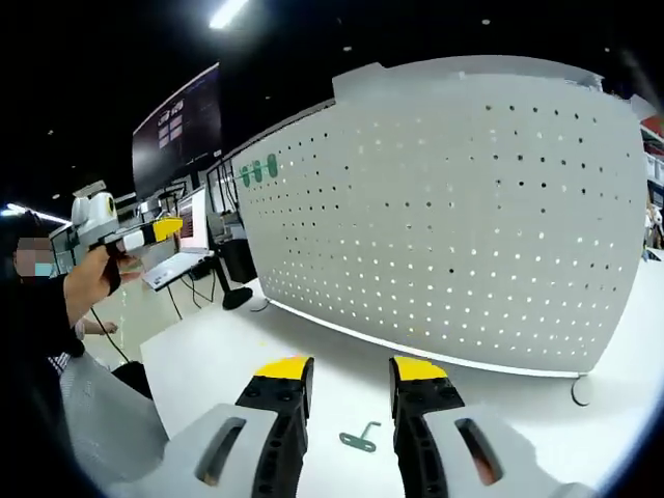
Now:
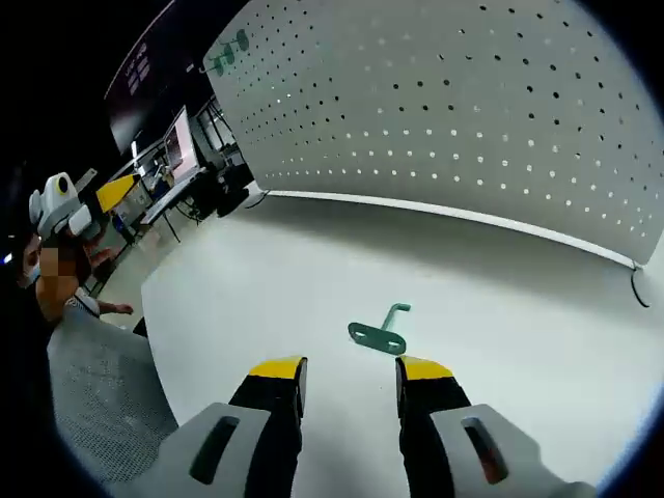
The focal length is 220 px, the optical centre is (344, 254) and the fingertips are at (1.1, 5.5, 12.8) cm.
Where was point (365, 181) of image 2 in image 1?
[355, 313]
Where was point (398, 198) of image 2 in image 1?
[379, 335]
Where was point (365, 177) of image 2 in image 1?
[356, 310]
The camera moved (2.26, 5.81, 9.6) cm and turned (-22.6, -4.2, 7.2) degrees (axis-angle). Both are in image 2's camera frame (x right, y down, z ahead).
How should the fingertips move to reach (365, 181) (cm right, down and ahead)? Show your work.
Same point in image 1: (355, 313)
Lens distortion: too large to triangulate
Estimated depth ~ 28.0 cm
Right of the camera ~ 2.9 cm
Down from the camera ~ -9.8 cm
From the fingertips = (right, down, depth) - fingertips = (2.9, -9.8, 28.0) - (1.1, 5.5, 12.8) = (1.8, -15.3, 15.2) cm
Between the fingers? no
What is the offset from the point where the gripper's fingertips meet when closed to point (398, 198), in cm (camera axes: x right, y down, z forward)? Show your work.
Same point in image 1: (379, 335)
Lens distortion: too large to triangulate
Estimated depth ~ 26.7 cm
Right of the camera ~ 6.9 cm
Down from the camera ~ -7.1 cm
From the fingertips = (right, down, depth) - fingertips = (6.9, -7.1, 26.7) - (1.1, 5.5, 12.8) = (5.8, -12.6, 13.9) cm
Between the fingers? no
